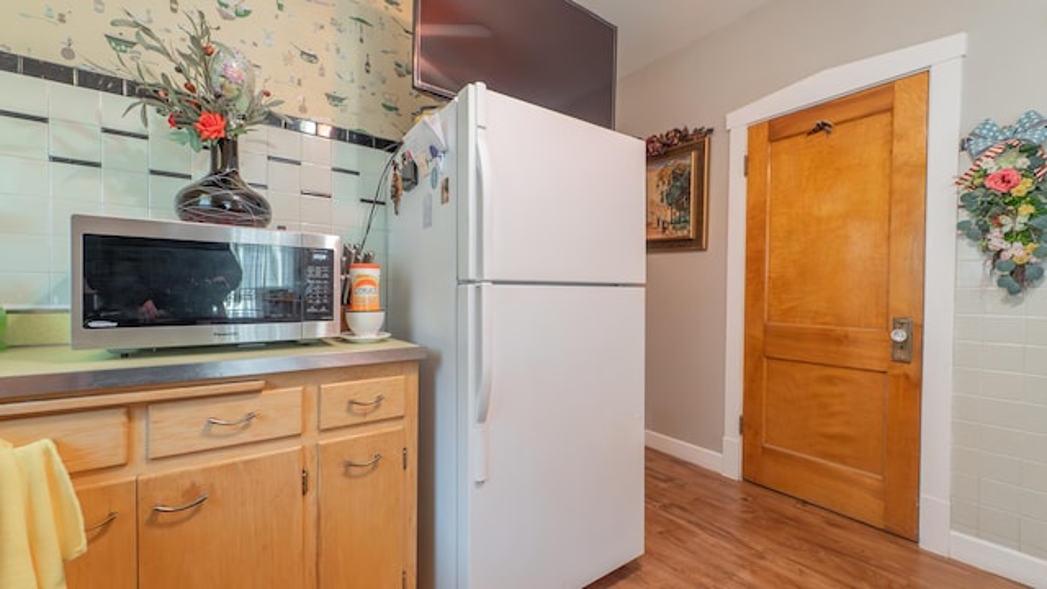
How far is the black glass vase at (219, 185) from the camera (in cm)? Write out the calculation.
Endpoints: (174, 207), (271, 207)
Actual span ≈ 29.0 cm
Apparent span = 271 - 174 = 97 px
Focal length ≈ 430 px
Distance from the camera = focal length · actual span / apparent span = 430 · 29.0 / 97 = 128.6 cm
